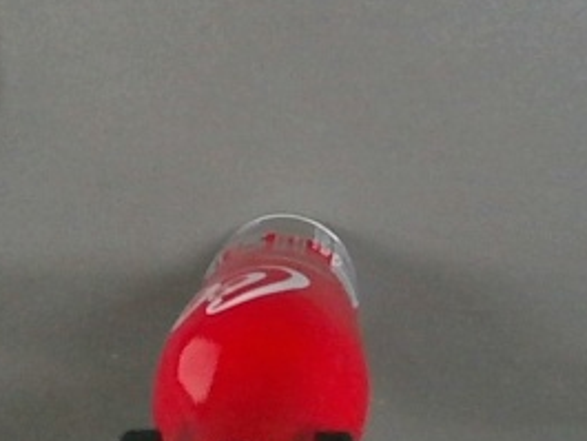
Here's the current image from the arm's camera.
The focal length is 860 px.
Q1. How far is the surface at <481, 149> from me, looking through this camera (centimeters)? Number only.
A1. 29.7

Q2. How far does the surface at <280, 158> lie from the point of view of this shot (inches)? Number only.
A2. 11.8

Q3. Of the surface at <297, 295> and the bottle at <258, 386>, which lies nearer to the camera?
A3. bottle at <258, 386>

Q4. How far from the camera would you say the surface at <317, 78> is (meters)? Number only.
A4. 0.294

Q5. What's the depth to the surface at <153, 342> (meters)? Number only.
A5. 0.314

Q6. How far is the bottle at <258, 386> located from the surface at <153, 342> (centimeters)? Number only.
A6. 14.8

